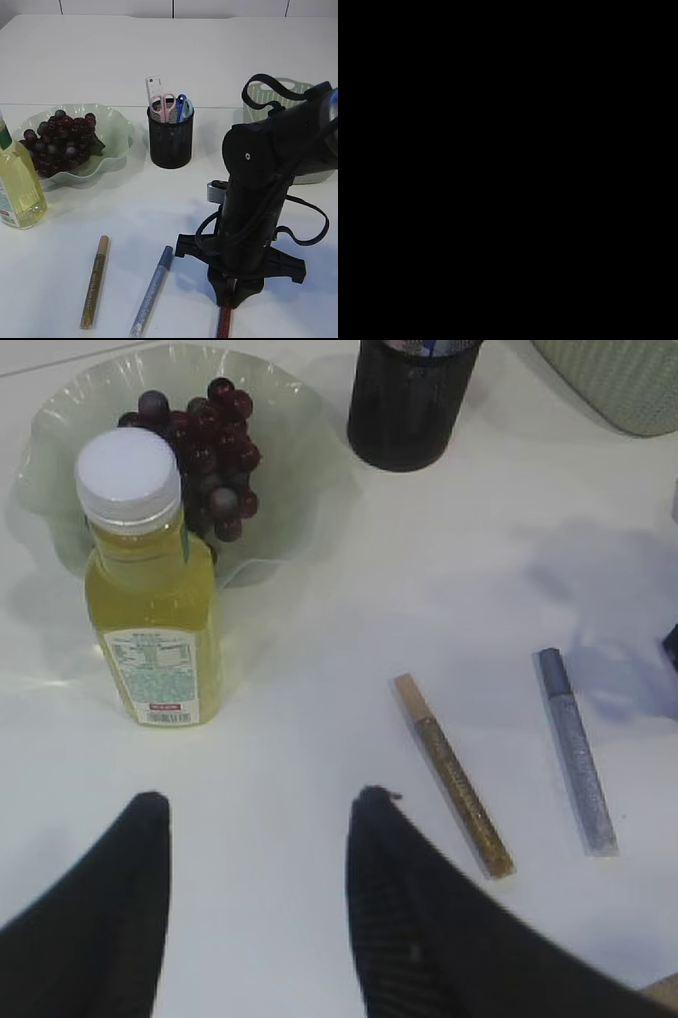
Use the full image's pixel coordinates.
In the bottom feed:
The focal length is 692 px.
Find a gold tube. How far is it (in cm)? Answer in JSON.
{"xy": [454, 775], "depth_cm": 40.9}
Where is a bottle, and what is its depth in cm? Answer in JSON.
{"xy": [149, 594], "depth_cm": 31.4}
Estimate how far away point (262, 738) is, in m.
0.43
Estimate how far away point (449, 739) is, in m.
0.43
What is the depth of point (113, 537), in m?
0.28
